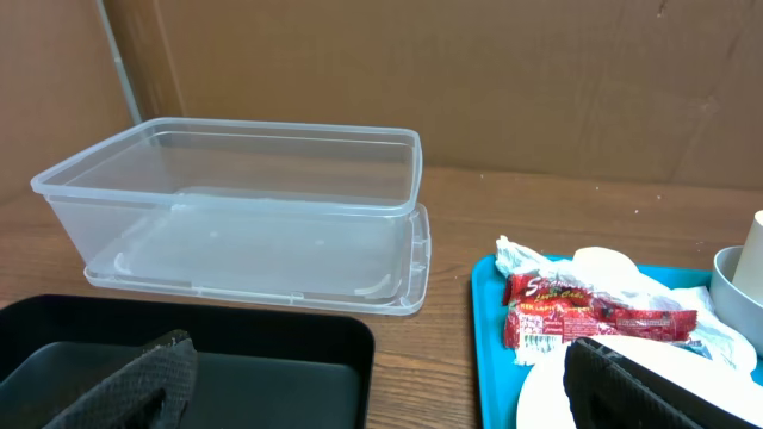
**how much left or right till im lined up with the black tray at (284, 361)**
7.2 cm to the left

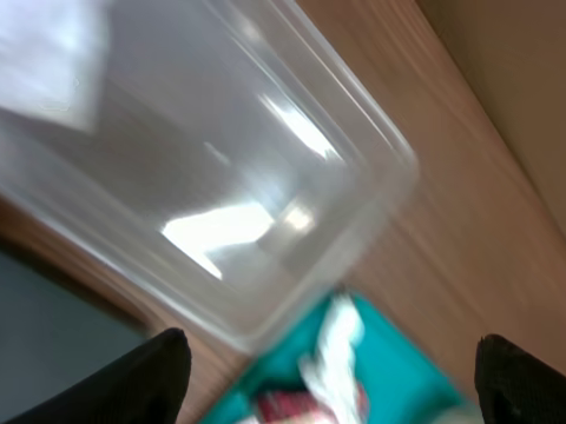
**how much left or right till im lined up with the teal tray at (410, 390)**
8.7 cm to the right

